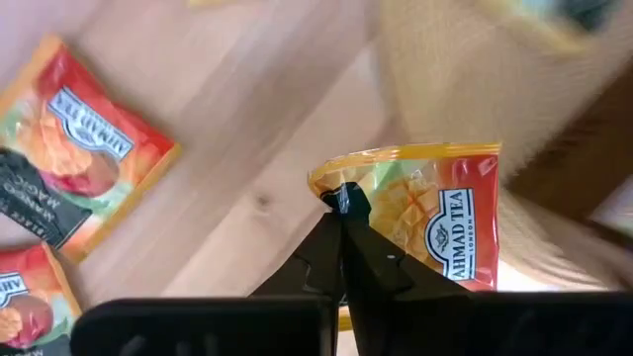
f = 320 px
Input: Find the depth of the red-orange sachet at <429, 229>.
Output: Roughly 11.1 cm.
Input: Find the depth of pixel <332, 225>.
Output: Roughly 9.5 cm.
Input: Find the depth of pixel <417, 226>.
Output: Roughly 11.1 cm.
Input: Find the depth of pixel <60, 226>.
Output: Roughly 14.3 cm.
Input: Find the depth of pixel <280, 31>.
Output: Roughly 13.4 cm.
